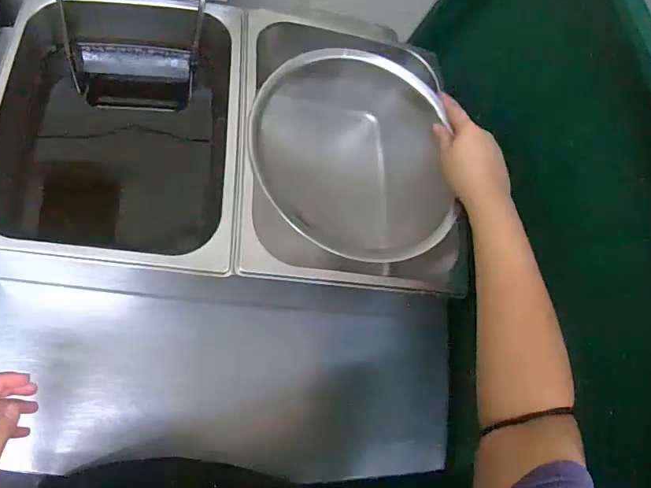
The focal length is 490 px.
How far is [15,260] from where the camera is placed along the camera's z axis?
0.475 meters

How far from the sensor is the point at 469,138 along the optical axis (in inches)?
19.82

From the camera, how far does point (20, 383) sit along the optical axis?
31.5 centimetres

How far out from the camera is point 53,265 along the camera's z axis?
49.8 centimetres

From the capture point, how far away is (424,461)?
63.9cm

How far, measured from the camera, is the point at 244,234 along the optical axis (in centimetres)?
45.0

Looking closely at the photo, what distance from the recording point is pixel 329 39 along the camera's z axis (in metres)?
0.568

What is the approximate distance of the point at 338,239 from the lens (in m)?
0.621
